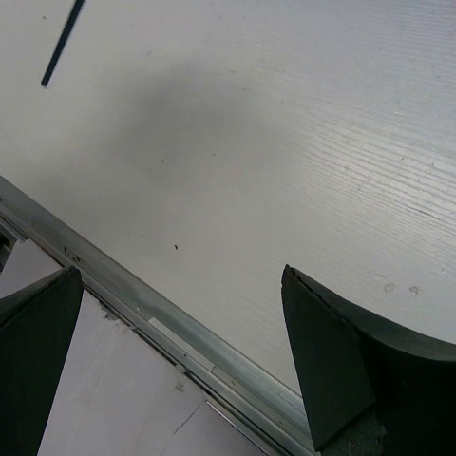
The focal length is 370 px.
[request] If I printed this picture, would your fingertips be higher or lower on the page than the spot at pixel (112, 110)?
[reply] lower
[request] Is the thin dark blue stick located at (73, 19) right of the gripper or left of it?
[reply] left
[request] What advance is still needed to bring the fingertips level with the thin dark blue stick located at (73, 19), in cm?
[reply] approx. 40.7cm
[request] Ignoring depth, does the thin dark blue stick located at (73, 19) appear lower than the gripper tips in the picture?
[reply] no
